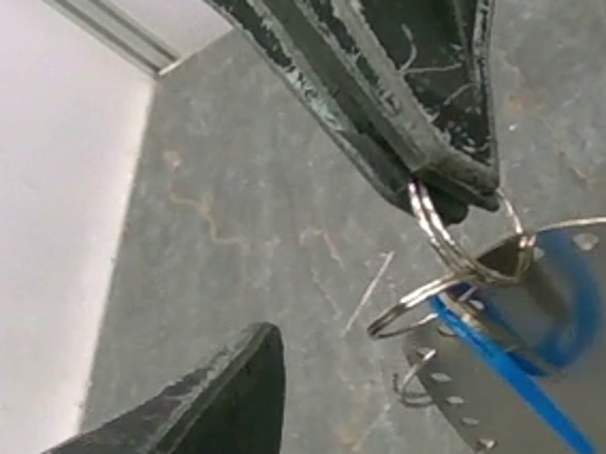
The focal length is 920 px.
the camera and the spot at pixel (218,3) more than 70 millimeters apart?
Yep
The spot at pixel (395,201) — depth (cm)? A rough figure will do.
The depth is 13 centimeters.
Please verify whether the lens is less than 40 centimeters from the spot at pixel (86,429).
Nope
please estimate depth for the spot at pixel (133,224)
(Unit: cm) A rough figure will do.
Roughly 92 centimeters from the viewpoint.
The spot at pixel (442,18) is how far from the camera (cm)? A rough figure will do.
Its depth is about 15 centimeters.
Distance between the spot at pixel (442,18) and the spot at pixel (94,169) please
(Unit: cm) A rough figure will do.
The distance is about 85 centimeters.
